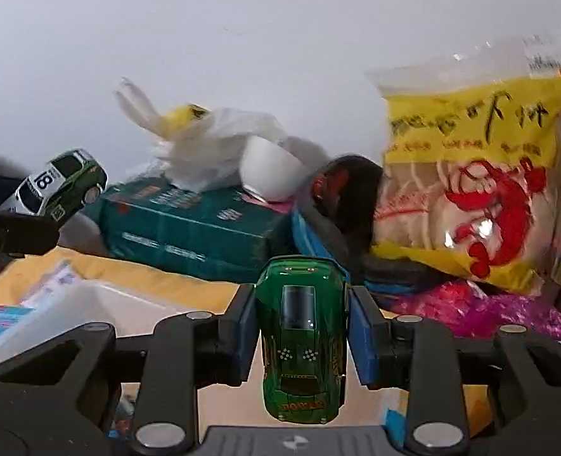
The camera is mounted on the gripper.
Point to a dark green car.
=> (301, 334)
